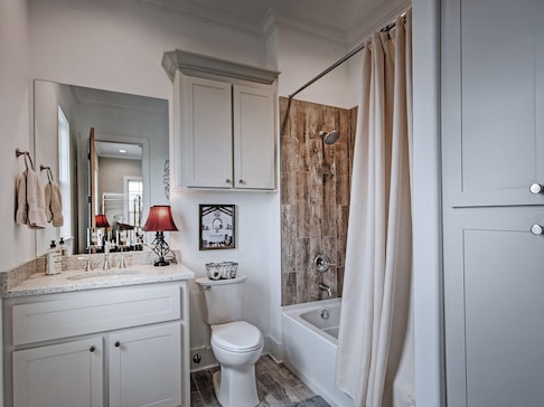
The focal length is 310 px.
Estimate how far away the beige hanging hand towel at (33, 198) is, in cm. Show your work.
Edges: (31, 169), (31, 227)
Physical size ≈ 32.8 cm
Size in the image = 227 − 169 = 58 px
Depth = focal length × physical size / size in the image = 310 × 32.8 / 58 = 175.3 cm
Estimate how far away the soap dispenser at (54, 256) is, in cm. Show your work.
Edges: (54, 240), (53, 275)
Physical size ≈ 21.6 cm
Size in the image = √((54 − 53)² + (275 − 240)²) = 35 px
Depth = focal length × physical size / size in the image = 310 × 21.6 / 35 = 191.3 cm
